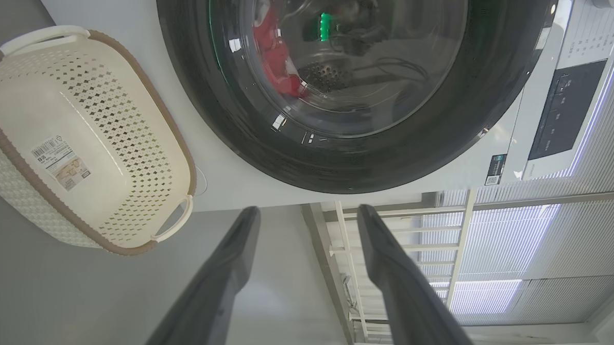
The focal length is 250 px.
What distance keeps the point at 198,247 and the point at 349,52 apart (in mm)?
606

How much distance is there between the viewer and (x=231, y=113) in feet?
1.301

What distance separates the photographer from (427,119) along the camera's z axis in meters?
0.371

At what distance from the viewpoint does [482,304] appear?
2.117 metres

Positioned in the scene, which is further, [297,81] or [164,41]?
[297,81]

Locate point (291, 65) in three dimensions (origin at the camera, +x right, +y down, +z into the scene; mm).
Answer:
(-26, -188, 448)

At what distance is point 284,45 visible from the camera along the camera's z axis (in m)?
0.433

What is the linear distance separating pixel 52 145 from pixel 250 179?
0.322 m

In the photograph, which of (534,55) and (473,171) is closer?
(534,55)

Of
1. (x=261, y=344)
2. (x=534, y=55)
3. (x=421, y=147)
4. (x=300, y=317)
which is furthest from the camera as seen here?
(x=300, y=317)

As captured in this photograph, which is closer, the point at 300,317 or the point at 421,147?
the point at 421,147

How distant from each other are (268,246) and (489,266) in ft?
5.885

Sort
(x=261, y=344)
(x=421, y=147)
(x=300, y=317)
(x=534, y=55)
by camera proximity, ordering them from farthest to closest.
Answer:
1. (x=300, y=317)
2. (x=261, y=344)
3. (x=421, y=147)
4. (x=534, y=55)

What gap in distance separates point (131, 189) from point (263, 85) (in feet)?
1.121

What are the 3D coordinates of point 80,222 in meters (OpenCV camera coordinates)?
(-0.269, 0.059, 0.284)

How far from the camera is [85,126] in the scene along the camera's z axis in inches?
17.15

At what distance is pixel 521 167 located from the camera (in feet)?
1.402

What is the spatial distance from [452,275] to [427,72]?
1.956 metres

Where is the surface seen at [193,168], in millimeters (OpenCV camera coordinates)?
(-221, -8, 491)

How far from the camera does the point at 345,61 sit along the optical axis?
0.422 m

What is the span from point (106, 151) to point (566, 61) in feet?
2.479

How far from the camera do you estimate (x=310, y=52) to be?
0.431m

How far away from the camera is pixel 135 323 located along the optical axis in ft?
1.528
